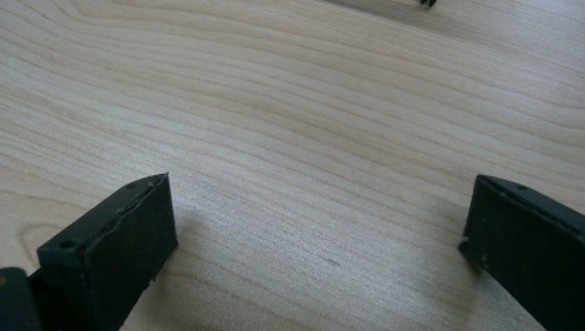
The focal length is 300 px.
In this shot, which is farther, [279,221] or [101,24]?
[101,24]

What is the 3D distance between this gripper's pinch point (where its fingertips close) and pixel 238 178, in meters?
0.029

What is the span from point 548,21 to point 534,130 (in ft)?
0.240

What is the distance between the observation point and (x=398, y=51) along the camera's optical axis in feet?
0.469

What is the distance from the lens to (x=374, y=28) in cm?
15.0

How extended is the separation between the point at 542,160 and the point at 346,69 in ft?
0.287

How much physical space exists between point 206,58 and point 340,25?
0.068m

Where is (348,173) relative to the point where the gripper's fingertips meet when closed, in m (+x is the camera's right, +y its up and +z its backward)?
(0.013, 0.004, -0.002)

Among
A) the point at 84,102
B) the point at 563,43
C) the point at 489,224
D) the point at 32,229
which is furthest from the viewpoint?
the point at 563,43

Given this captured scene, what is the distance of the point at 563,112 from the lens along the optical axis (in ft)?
0.420

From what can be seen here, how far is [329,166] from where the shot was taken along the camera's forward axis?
11.6cm

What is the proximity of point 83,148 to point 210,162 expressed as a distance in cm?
5.1

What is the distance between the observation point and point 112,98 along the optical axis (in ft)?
0.417

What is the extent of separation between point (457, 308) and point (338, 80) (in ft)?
0.320

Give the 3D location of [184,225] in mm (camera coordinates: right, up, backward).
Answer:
(-38, -21, -104)

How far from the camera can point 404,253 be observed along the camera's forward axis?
10.1 centimetres

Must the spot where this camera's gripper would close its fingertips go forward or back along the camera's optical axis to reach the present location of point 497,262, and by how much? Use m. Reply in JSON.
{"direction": "back", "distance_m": 0.037}

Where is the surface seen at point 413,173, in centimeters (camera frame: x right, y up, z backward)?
(4.6, -0.3, -11.5)

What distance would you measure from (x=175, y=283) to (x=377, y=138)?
0.090 m

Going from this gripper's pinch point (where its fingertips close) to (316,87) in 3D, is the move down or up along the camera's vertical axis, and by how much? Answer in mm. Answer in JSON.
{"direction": "up", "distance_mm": 41}

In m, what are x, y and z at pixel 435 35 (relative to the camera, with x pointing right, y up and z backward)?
(0.071, 0.065, -0.148)

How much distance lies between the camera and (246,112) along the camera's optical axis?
0.126 metres

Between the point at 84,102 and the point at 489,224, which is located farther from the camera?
the point at 84,102

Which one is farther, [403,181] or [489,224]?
[403,181]

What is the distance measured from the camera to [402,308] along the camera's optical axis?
94mm

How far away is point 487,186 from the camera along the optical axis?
0.077 meters

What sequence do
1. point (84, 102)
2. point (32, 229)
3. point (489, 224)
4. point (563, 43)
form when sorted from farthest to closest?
point (563, 43)
point (84, 102)
point (32, 229)
point (489, 224)
